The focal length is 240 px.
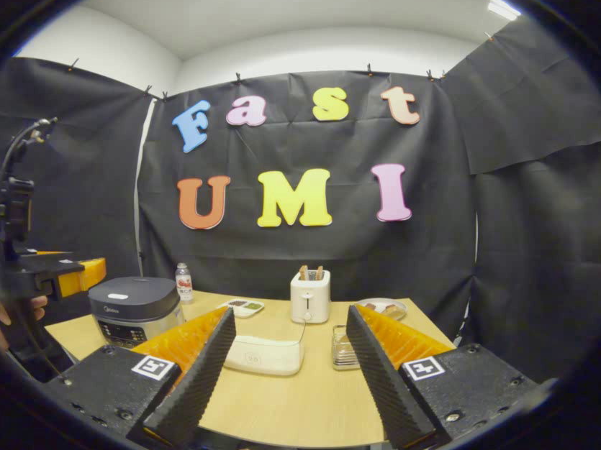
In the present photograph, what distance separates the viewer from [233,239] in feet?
3.659

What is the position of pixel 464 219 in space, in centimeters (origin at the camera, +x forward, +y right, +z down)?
(96.8, 84.4, -2.6)

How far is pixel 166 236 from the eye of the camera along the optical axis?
111.3 centimetres

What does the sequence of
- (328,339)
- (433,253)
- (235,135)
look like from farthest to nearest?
1. (235,135)
2. (433,253)
3. (328,339)

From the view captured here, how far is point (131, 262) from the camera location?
1.133 metres

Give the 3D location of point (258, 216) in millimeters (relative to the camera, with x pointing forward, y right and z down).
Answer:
(1119, -208, -46)

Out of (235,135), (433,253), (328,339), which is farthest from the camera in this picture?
(235,135)

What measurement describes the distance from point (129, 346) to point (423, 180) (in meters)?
1.377

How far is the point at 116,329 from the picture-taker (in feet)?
1.235

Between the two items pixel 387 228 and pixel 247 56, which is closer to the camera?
pixel 387 228

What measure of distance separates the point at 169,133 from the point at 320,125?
928mm

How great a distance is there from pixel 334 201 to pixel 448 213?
1.941 feet

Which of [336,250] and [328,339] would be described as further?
[336,250]

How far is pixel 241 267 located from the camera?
110.4cm

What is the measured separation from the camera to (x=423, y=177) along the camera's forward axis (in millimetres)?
1027

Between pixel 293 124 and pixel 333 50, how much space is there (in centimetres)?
85.0

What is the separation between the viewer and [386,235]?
103.4 cm

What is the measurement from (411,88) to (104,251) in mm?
2162

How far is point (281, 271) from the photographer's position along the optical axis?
1.091m

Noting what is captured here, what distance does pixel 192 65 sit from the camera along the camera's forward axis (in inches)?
51.44

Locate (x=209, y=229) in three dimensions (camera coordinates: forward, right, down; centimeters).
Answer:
(112.2, -47.0, 2.9)

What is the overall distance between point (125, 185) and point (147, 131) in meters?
0.429
